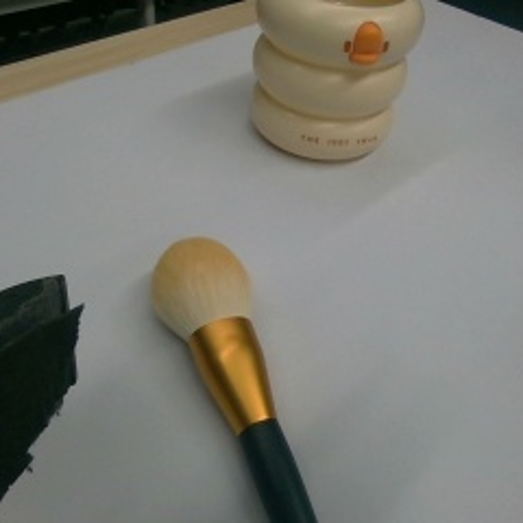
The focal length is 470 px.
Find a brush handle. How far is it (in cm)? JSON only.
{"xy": [273, 465], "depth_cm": 17.4}
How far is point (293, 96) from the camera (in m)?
0.294
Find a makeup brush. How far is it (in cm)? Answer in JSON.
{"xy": [201, 286], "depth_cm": 20.9}
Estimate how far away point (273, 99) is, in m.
0.308
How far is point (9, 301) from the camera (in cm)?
7.4
